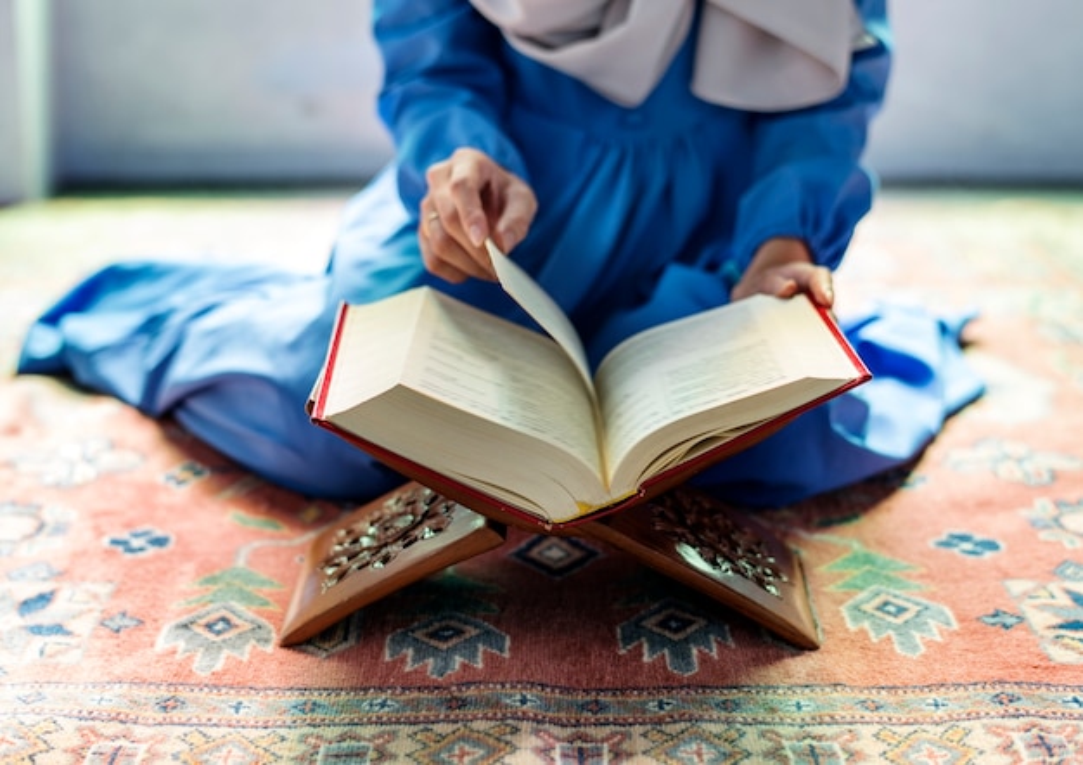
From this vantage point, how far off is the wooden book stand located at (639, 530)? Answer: 1.22 metres
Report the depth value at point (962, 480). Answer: 1.50 metres
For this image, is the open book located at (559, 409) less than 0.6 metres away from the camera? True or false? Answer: False
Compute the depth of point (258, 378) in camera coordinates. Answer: 1.48 metres
